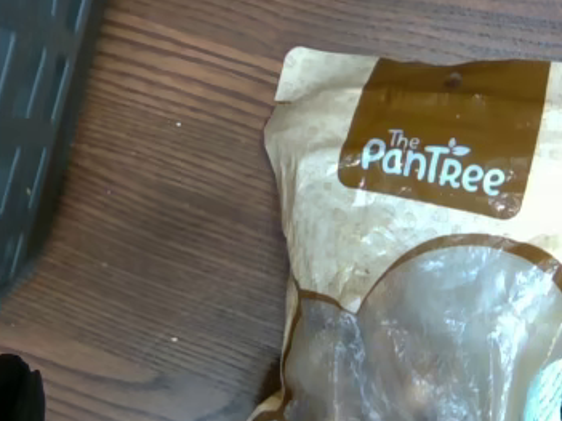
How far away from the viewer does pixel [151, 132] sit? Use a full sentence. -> From the viewpoint of this photo, pixel [151, 132] is 25 cm away.
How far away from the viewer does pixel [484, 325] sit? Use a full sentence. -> From the viewpoint of this photo, pixel [484, 325] is 18 cm away.
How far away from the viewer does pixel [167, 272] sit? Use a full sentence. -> From the viewpoint of this photo, pixel [167, 272] is 26 cm away.
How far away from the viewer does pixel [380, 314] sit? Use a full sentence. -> From the viewpoint of this photo, pixel [380, 314] is 19 cm away.
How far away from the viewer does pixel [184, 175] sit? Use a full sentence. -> From the viewpoint of this photo, pixel [184, 175] is 25 cm away.
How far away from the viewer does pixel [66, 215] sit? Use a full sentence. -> From the viewpoint of this photo, pixel [66, 215] is 26 cm away.
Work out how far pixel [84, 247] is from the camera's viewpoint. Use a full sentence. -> The photo places pixel [84, 247] at a depth of 26 cm.
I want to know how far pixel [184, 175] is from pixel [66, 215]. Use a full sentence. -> The real-world distance between pixel [184, 175] and pixel [66, 215] is approximately 6 cm.
